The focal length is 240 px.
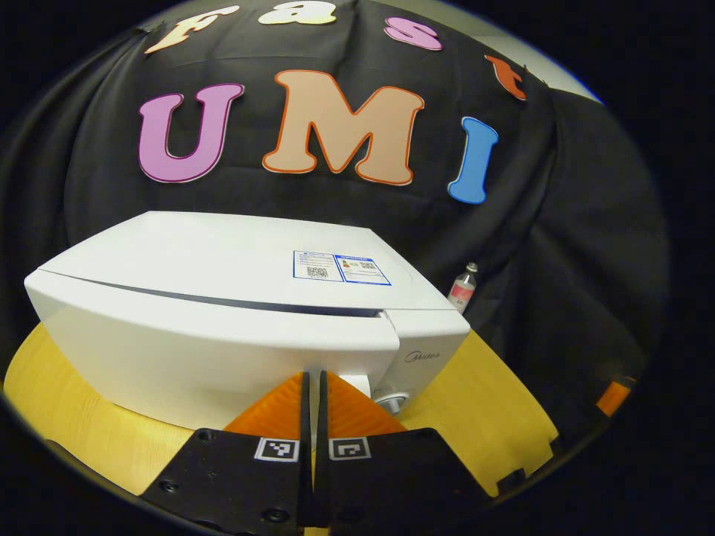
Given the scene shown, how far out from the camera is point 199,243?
0.204 metres

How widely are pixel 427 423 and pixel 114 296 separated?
0.446 meters

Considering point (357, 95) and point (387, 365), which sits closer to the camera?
point (387, 365)

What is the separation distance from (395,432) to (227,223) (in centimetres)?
31.5

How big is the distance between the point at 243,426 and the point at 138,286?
0.132 m

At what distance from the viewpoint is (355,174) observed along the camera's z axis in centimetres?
53.0

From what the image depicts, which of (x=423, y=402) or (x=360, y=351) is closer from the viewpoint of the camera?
(x=360, y=351)

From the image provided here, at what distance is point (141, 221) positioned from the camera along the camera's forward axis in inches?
9.11

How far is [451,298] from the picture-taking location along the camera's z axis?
0.571 meters

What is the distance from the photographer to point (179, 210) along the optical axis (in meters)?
0.474

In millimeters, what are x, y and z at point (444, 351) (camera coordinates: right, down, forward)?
(74, 76, 175)

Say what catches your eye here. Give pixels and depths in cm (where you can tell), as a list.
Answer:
- yellow table (77, 423)
- white microwave (226, 297): 13.8 cm
- control knob (391, 401): 19.6 cm

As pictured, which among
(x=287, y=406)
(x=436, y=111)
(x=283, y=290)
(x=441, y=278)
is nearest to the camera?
(x=287, y=406)

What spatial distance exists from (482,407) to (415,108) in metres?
0.780

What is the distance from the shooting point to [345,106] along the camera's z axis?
440 mm

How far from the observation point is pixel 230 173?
464 millimetres

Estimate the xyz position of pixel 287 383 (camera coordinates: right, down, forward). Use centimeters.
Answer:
(-3.7, 7.5, 11.6)

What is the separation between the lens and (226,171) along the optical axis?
18.07 inches
